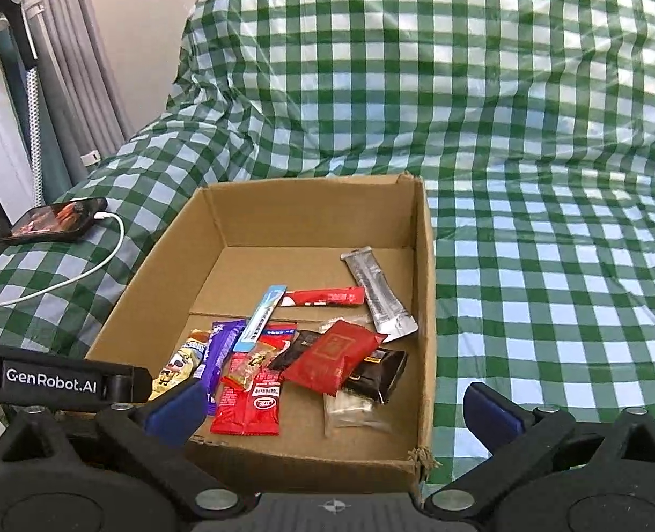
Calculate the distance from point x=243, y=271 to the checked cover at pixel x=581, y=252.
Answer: approx 47.4 cm
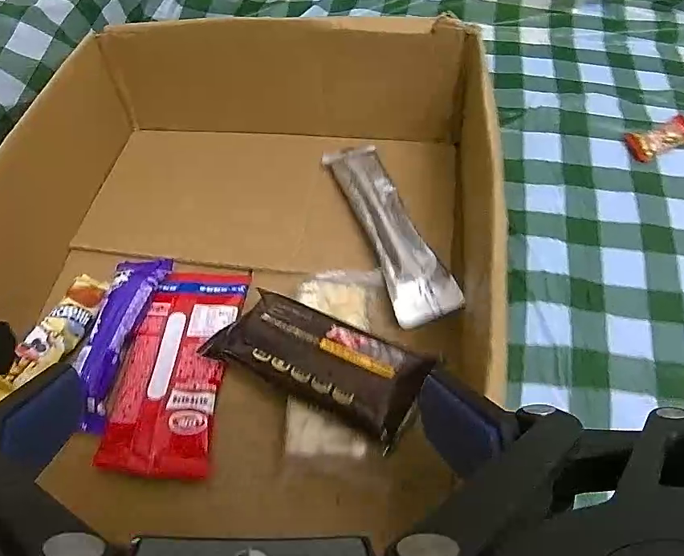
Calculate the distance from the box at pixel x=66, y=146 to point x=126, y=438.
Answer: approx 21.2 cm
